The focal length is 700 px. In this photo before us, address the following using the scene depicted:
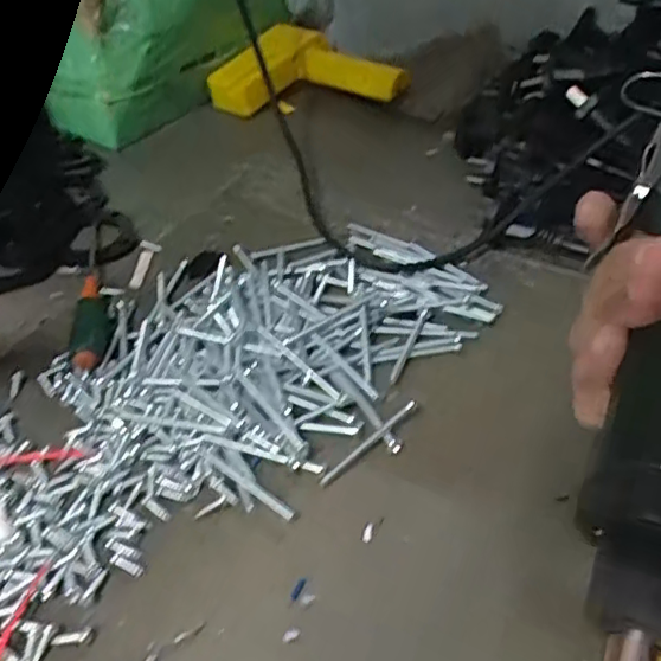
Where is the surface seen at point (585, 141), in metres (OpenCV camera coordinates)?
(0.167, -0.123, 0.459)

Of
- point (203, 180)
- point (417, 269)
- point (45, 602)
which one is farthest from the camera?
point (203, 180)

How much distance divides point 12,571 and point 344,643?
0.131 meters

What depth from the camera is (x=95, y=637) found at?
0.253m

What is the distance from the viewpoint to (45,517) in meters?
0.290

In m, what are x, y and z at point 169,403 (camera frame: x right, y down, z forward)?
(-0.075, 0.034, 0.330)

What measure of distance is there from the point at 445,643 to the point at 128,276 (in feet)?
0.894

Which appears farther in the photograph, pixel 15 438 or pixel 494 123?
pixel 494 123

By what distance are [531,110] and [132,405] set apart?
343 mm

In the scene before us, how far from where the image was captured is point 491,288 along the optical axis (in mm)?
406

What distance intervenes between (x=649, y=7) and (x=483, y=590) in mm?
445

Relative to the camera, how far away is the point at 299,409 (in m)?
0.331

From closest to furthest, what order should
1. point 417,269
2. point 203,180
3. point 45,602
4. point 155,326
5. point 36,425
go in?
point 45,602
point 36,425
point 155,326
point 417,269
point 203,180

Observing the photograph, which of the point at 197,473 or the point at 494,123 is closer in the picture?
the point at 197,473

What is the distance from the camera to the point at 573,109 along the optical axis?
0.462m

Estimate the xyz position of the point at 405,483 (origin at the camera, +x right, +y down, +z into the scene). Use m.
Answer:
(0.032, 0.066, 0.303)

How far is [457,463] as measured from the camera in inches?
12.16

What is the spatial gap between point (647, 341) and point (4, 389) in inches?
11.44

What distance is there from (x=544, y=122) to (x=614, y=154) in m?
0.058

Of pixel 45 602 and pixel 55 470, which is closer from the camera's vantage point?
pixel 45 602

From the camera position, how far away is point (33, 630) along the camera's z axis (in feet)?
0.832

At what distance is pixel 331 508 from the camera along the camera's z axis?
0.295 metres

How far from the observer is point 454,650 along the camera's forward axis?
250 millimetres
